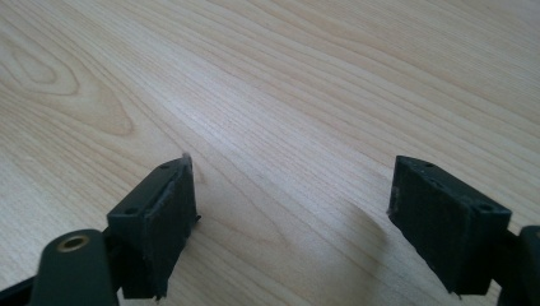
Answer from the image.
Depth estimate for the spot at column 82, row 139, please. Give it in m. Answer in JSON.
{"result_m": 0.133}
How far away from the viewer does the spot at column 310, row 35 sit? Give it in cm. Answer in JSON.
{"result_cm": 19.5}
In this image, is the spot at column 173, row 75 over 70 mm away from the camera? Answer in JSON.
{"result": true}
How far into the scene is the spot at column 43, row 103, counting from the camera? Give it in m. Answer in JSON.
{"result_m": 0.141}
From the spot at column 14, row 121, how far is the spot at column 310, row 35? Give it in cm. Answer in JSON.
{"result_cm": 17.8}
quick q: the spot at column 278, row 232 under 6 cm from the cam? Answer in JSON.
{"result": false}
